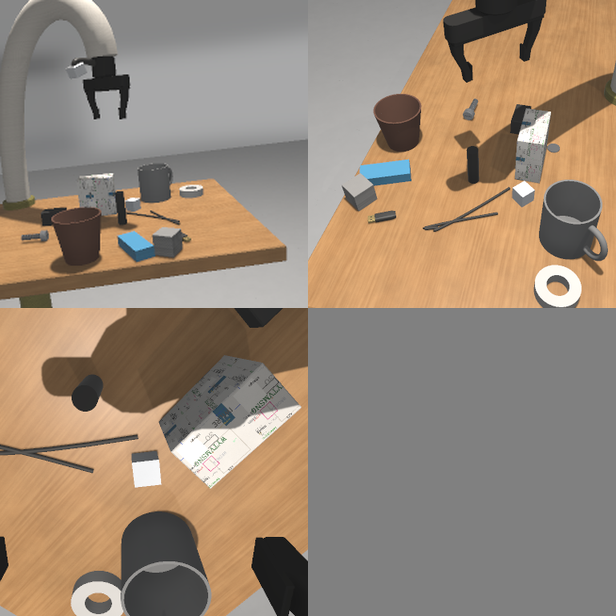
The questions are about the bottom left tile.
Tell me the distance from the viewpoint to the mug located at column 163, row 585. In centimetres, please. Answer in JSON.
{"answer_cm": 38.2}
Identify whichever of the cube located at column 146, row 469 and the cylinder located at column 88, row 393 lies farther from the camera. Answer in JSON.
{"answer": "cube"}
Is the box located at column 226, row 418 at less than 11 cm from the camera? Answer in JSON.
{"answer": false}
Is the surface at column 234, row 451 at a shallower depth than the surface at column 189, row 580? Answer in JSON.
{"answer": true}
